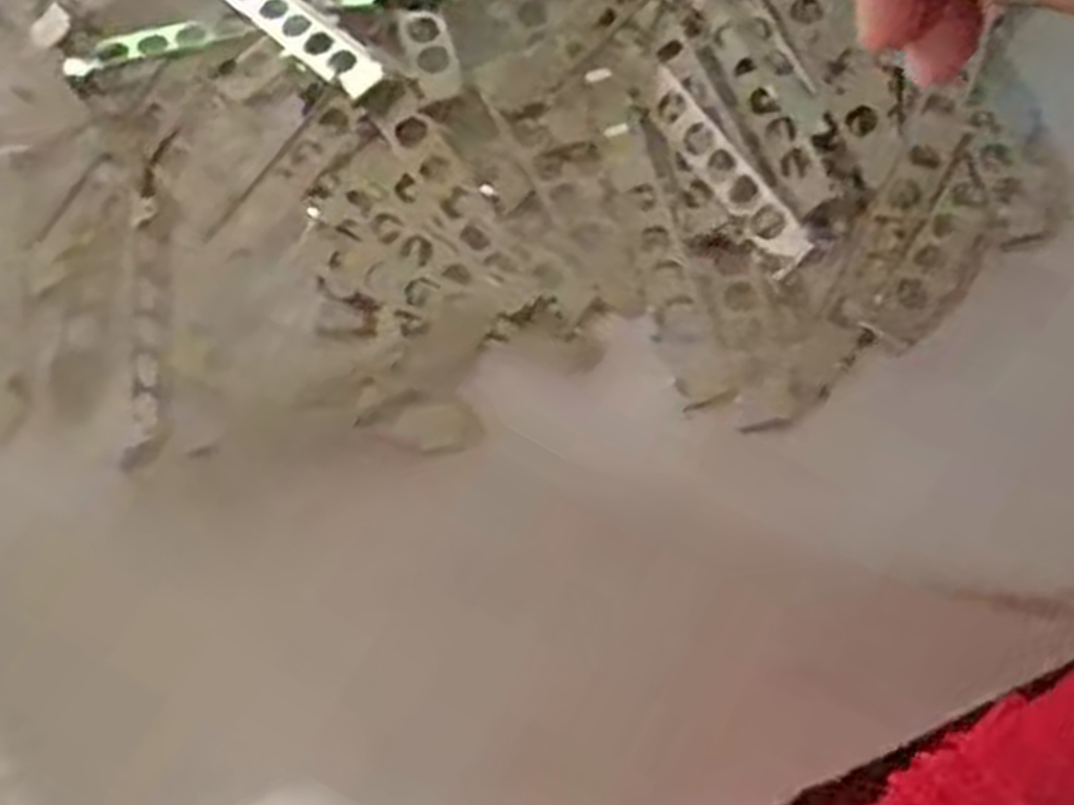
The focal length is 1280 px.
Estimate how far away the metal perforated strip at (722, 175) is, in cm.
48.2
